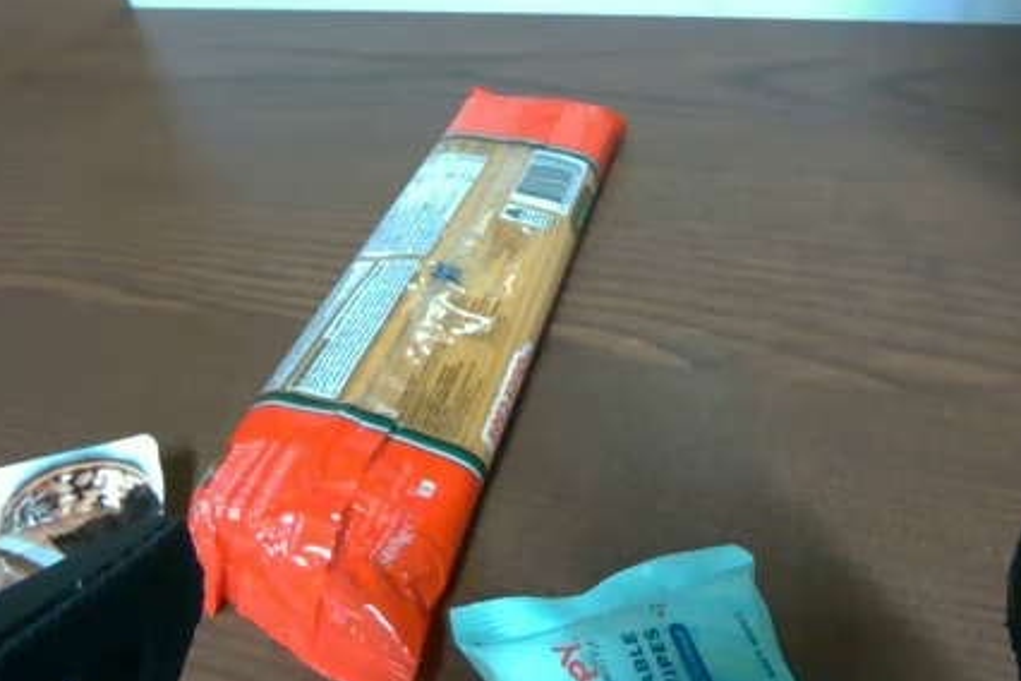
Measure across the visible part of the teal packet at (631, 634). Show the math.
Physical size ~ 7.9 cm
Endpoints: (456, 639), (773, 630)
Size in the image = sqrt((773 - 456)**2 + (639 - 630)**2) = 317 px
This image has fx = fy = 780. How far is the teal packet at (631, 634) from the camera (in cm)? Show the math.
Depth = focal length * physical size / size in the image = 780 * 7.9 / 317 = 19.4 cm
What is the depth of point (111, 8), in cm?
65.7
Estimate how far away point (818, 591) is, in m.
0.23
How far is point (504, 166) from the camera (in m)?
0.37
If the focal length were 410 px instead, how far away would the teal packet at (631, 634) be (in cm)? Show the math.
Depth = focal length * physical size / size in the image = 410 * 7.9 / 317 = 10.2 cm
